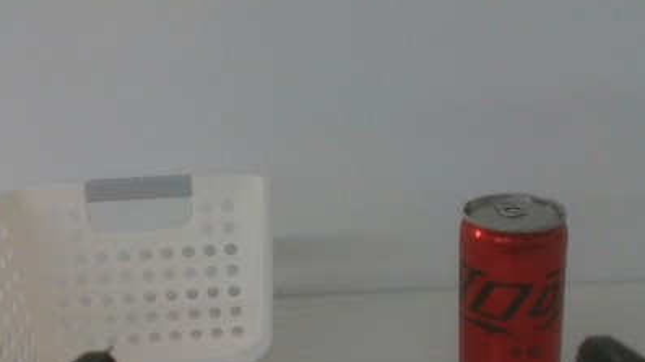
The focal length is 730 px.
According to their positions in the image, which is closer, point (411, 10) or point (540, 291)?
point (540, 291)

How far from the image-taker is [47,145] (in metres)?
0.60

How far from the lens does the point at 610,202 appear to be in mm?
647

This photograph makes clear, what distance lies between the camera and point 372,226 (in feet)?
2.10

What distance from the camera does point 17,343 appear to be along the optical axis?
48.1 cm

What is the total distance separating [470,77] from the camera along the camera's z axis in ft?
1.96

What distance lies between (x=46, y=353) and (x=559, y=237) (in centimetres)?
36.3

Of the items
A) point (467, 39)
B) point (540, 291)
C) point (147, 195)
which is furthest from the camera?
point (467, 39)

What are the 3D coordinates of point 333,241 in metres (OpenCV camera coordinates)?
(0.010, 0.053, 0.643)

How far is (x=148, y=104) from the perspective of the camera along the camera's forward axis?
592 millimetres

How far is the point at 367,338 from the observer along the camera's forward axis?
1.951 ft

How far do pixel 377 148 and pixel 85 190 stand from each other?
0.24 metres

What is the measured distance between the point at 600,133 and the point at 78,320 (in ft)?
1.45

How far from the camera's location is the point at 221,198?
51.2 centimetres

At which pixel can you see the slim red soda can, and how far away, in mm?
(514,328), 392 mm

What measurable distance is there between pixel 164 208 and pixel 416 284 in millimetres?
254

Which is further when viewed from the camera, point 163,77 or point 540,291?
point 163,77

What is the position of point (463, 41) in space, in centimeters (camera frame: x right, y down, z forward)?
(11.2, -11.0, 58.7)
